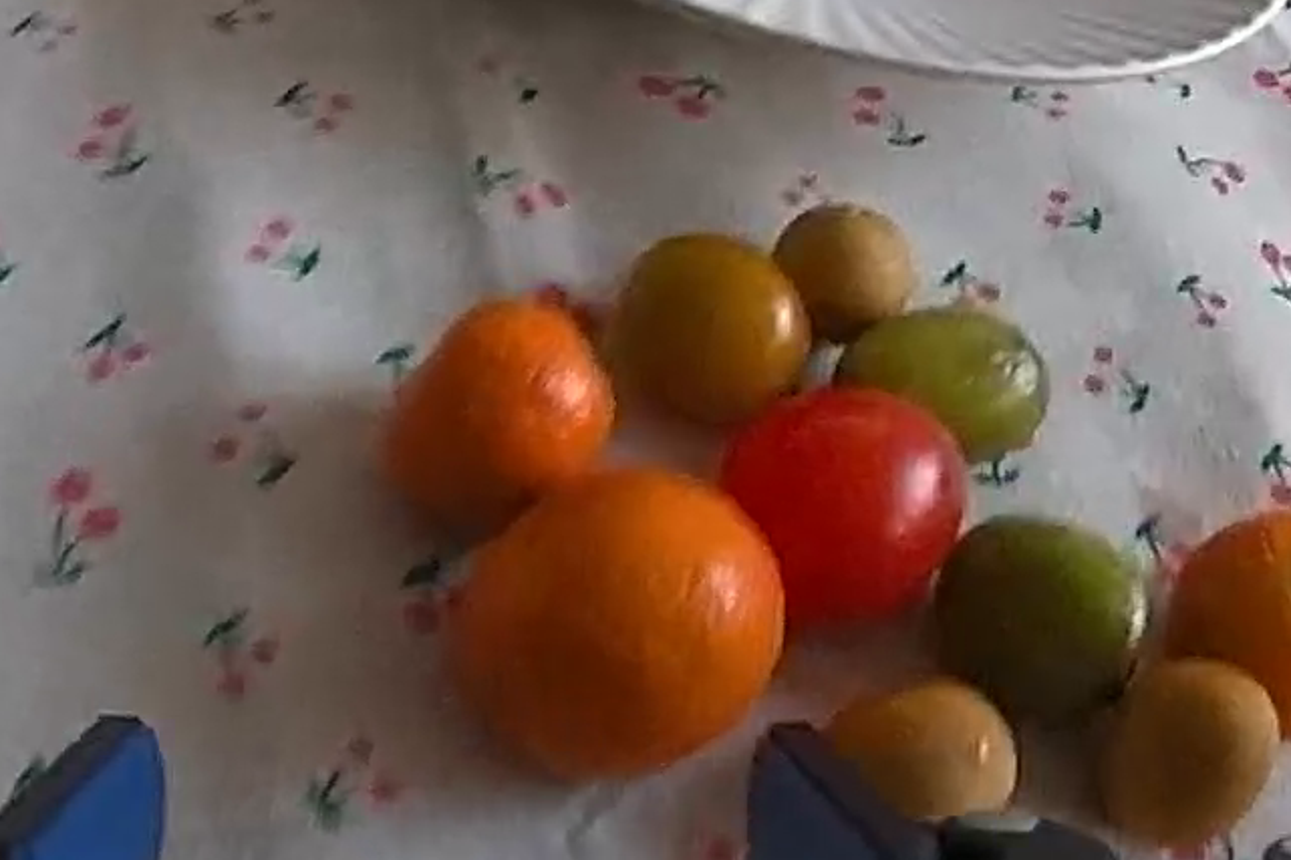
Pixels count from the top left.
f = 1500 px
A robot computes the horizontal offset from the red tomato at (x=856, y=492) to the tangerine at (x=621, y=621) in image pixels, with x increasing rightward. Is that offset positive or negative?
negative
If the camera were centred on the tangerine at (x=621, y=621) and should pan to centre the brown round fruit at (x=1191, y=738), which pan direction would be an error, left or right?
left
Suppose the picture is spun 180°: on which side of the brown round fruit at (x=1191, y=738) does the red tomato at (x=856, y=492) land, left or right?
right
